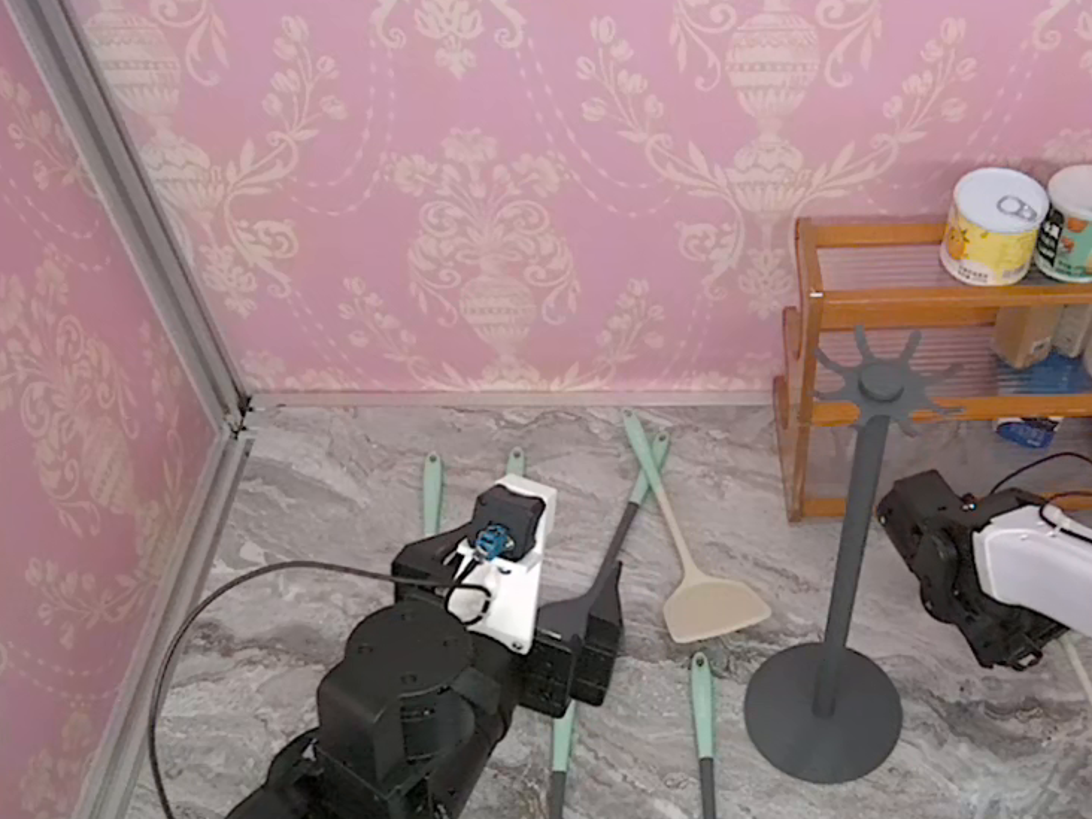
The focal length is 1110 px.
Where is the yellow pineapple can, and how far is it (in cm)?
(989, 239), 87.4 cm
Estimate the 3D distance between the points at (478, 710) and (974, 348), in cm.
68.1
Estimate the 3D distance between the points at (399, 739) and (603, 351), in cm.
76.3
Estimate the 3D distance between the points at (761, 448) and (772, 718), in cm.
32.4
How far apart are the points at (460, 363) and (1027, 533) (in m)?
0.712
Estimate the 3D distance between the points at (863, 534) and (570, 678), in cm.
26.2
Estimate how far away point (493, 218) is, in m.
1.081
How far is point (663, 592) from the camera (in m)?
1.064
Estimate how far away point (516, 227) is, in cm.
108.9
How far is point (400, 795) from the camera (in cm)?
51.2
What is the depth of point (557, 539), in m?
1.113
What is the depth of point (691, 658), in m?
1.017
